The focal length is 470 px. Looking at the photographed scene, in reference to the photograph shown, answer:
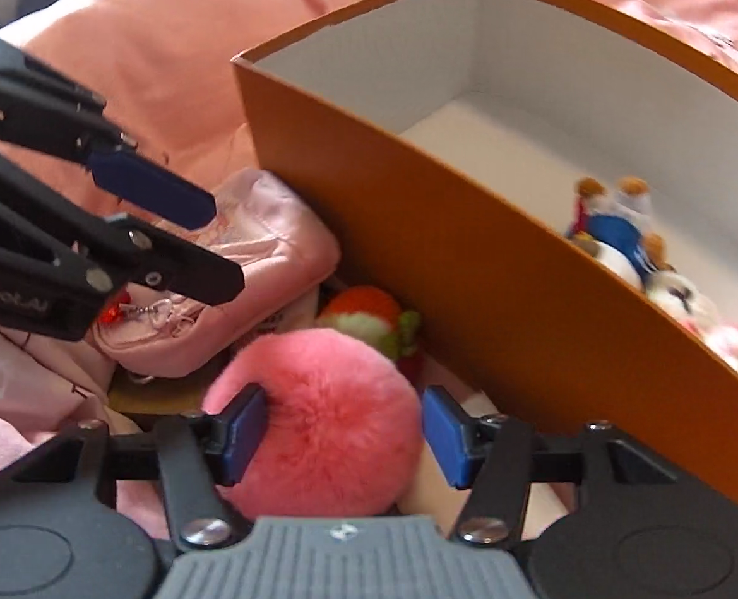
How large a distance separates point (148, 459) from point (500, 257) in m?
0.120

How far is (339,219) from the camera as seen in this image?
8.63 inches

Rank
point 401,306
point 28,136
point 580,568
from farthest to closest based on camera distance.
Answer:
point 401,306
point 28,136
point 580,568

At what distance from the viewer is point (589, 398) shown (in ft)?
0.522

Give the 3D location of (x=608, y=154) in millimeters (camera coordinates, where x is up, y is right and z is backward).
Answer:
(106, 180, -310)

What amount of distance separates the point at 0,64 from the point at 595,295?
214 mm

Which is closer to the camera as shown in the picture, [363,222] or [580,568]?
[580,568]

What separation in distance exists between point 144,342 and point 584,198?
23.9 cm

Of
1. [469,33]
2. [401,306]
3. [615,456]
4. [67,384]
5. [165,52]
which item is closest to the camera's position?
[615,456]

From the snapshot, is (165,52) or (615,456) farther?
(165,52)

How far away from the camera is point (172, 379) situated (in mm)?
216

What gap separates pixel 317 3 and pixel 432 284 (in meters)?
0.321

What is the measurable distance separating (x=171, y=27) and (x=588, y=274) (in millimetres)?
304

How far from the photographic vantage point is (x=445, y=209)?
0.517ft

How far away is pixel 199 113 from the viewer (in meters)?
0.295

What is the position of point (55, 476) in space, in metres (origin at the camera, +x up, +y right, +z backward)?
(-0.032, -0.054, -0.065)

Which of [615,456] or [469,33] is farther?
[469,33]

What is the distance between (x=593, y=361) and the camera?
0.482ft

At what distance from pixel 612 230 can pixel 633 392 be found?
106 millimetres

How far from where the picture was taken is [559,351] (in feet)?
0.517

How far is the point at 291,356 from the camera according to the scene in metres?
0.144

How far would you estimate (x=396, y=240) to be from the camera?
0.193 meters

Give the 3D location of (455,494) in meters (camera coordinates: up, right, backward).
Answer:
(-0.079, 0.035, -0.178)
